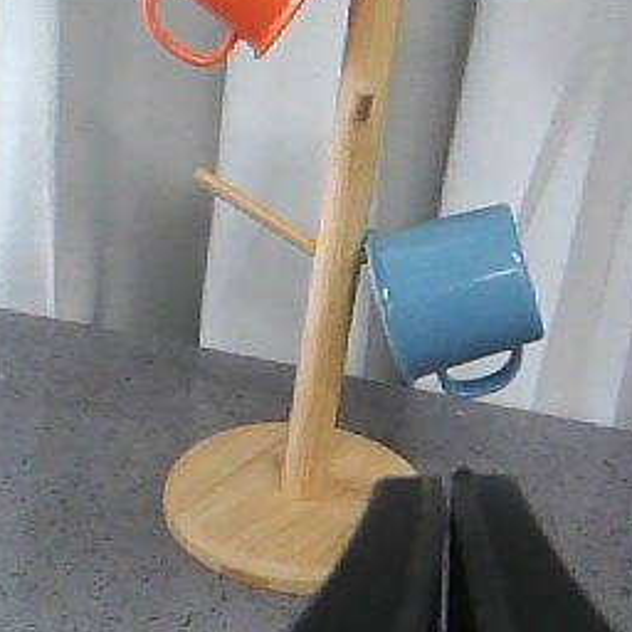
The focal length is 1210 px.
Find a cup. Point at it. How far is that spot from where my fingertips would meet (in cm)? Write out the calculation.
Where the fingertips would meet: at (472, 603), depth: about 11.7 cm
Cup: at (453, 285), depth: about 53.4 cm
Ahead = object depth - fingertip depth = 53.4 - 11.7 = 41.7 cm
Right of the fingertips: about 0.2 cm
Down from the fingertips: about -2.5 cm
Distance = sqrt(ahead^2 + right^2 + down^2) = sqrt(41.7^2 + 0.2^2 + (-2.5)^2) = 41.8 cm
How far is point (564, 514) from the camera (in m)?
0.636
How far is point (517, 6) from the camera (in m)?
0.646
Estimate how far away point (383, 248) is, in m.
0.542
